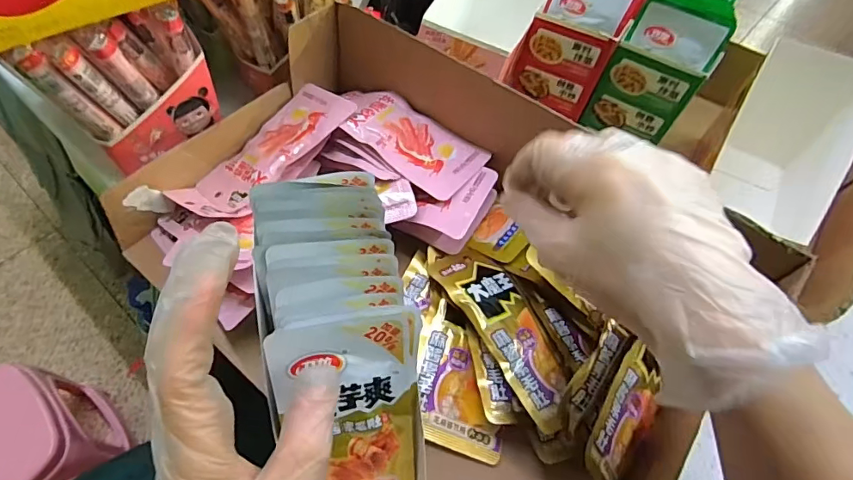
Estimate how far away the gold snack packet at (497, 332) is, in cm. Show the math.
Edges: (437, 255), (558, 432)
Actual span ≈ 15.7 cm
Span in the image = √((558 − 437)² + (432 − 255)²) = 214 px
Focal length ≈ 480 px
Distance from the camera = focal length × actual span / span in the image = 480 × 15.7 / 214 = 35.2 cm
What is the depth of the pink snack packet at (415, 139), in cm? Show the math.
Edges: (344, 97), (472, 178)
Actual span ≈ 13.0 cm
Span in the image = √((472 − 344)² + (178 − 97)²) = 151 px
Distance from the camera = focal length × actual span / span in the image = 480 × 13.0 / 151 = 41.3 cm
